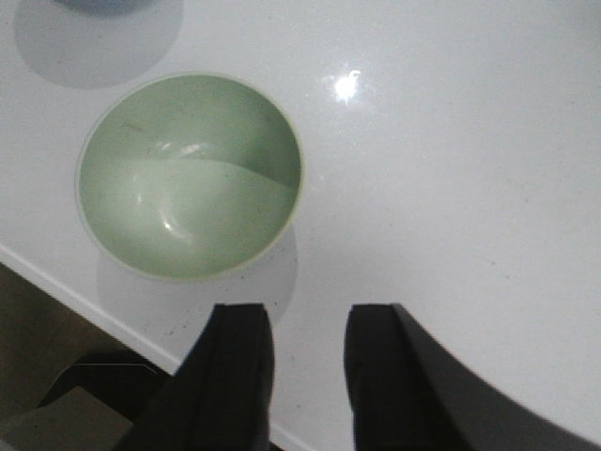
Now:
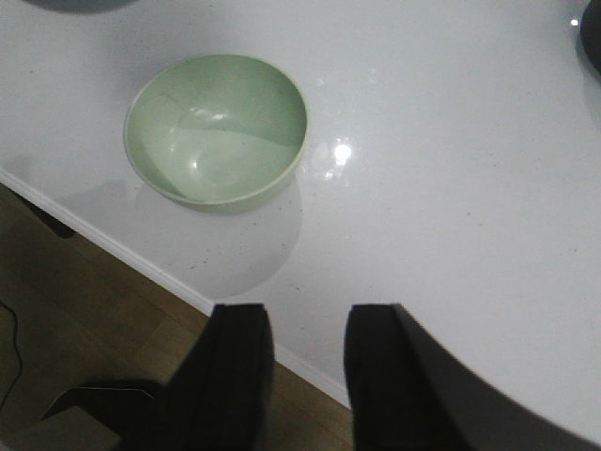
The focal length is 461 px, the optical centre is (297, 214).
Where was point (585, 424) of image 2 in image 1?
out of view
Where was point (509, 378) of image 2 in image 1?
out of view
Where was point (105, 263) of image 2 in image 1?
hidden
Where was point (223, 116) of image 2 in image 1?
[201, 143]
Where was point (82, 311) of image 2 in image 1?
hidden
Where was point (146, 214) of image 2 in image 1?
[115, 268]
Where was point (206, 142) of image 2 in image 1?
[181, 175]
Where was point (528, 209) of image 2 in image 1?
[562, 253]
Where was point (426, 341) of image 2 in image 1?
on the gripper
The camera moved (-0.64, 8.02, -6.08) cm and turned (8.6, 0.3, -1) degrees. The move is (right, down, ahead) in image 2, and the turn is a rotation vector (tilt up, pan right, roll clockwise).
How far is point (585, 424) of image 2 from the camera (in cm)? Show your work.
Match in image 1: out of view, so can't triangulate
Depth by eye ≈ 30.1 cm
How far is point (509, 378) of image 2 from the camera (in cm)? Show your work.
Match in image 1: out of view, so can't triangulate
Depth by eye ≈ 31.4 cm
